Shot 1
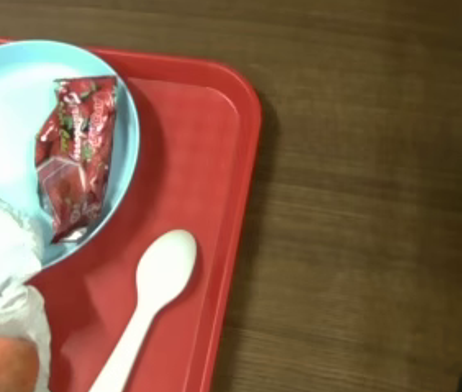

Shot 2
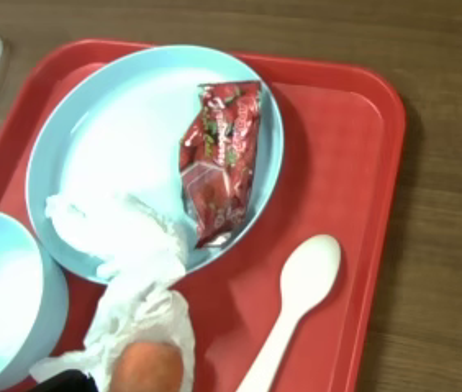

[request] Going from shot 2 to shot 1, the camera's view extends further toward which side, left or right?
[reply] Right
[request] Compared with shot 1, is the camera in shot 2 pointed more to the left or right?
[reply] Left
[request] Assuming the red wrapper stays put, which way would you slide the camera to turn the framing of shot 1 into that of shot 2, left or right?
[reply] Left
